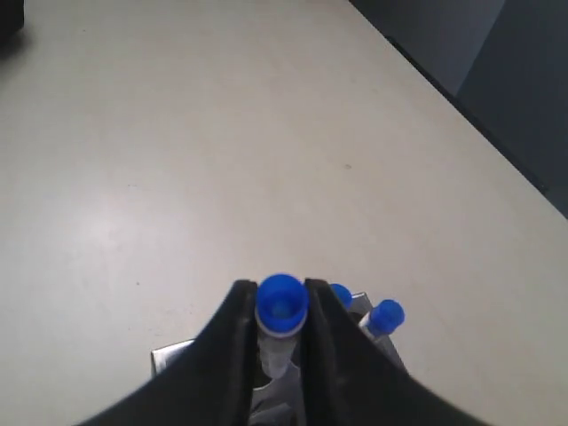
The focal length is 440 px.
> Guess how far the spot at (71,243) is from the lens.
322 mm
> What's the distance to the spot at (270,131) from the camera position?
460 mm
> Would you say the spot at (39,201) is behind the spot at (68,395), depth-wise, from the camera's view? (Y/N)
Y
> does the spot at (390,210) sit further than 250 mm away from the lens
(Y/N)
Y
